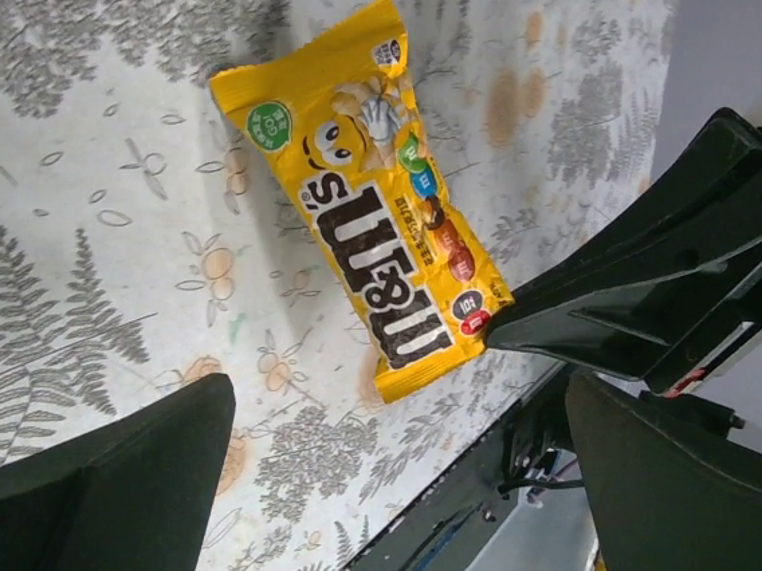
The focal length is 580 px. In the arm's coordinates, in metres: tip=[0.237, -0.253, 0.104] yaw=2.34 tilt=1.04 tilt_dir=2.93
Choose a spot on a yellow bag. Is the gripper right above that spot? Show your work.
Yellow bag: pixel (318, 105)
Where the gripper would land: (186, 304)
Error right in the image ≈ 0.032 m
Error up in the image ≈ 0.065 m
Image right, in the arm's axes = (cos(yaw), sin(yaw)) = (cos(2.34), sin(2.34)) = (-0.696, 0.718)
Image up, in the arm's axes = (-sin(yaw), cos(yaw)) = (-0.718, -0.696)
Move = error right · image right + error up · image up = 0.032 · (-0.696, 0.718) + 0.065 · (-0.718, -0.696) = (-0.069, -0.022) m
Goal = tip + move = (0.237, -0.253) + (-0.069, -0.022) = (0.168, -0.275) m
Distance to move = √((-0.069)² + (-0.022)²) = 0.072 m
Lined up (within 0.02 m)? 0.072 ≥ 0.02, so no
